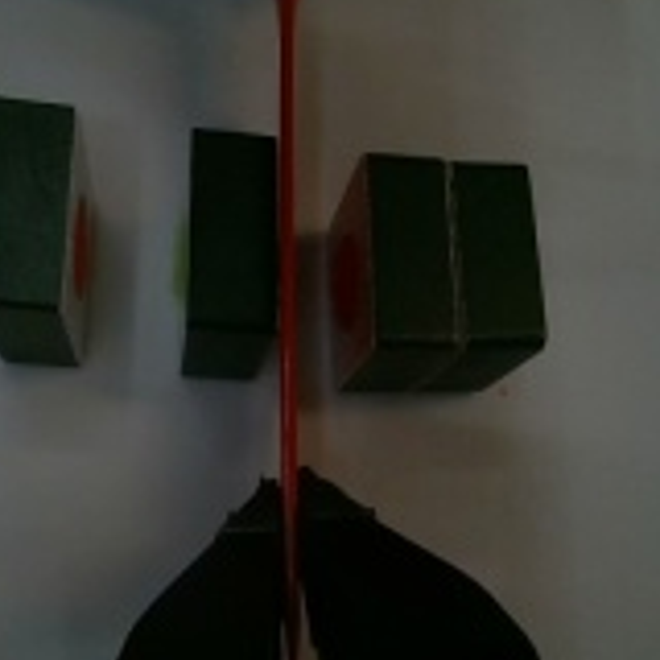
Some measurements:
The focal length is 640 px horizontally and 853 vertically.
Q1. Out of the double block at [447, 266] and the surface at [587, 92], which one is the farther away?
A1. The surface at [587, 92]

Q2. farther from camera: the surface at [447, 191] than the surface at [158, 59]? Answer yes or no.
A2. No

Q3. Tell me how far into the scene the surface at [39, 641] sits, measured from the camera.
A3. About 5.4 inches

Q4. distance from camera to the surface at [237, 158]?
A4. About 5.3 inches

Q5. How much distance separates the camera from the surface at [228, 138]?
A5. About 5.3 inches

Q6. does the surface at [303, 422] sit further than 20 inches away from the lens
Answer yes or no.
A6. No

